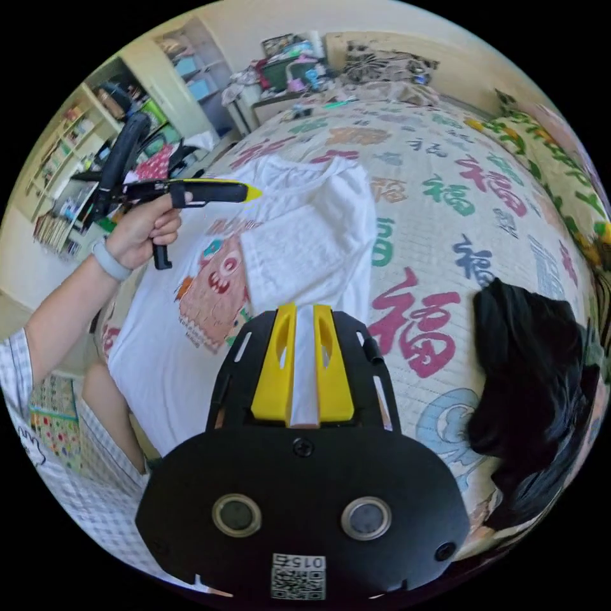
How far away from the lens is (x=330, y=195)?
264mm

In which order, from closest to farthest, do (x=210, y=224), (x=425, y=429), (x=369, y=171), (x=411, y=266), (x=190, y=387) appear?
(x=425, y=429)
(x=411, y=266)
(x=190, y=387)
(x=369, y=171)
(x=210, y=224)

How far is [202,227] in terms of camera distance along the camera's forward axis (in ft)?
1.232

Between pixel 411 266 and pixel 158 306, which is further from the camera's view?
pixel 158 306

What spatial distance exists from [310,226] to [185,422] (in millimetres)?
415

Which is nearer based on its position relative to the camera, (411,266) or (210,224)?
(411,266)

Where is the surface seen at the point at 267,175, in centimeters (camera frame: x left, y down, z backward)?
(10.0, -34.5, -37.7)

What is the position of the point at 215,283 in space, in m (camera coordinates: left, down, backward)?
(0.169, -0.050, -0.304)

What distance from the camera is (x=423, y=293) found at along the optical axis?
0.209 m

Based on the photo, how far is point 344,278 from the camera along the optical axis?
0.244m

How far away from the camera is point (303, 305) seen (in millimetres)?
245

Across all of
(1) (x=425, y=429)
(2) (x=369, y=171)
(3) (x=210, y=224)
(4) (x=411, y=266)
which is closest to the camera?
(1) (x=425, y=429)

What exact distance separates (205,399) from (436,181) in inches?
23.90

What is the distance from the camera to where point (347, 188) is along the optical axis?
0.817 feet

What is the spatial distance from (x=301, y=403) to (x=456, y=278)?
0.902 feet

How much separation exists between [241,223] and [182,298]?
200 mm

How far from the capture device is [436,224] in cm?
23.0

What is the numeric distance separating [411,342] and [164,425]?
46.7 cm

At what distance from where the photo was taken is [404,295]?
215 millimetres

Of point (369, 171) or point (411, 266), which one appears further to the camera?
point (369, 171)

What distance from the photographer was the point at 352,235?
0.850 feet

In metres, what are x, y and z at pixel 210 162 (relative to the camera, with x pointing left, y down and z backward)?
(1.214, -1.865, -1.596)

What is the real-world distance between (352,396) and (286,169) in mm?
498
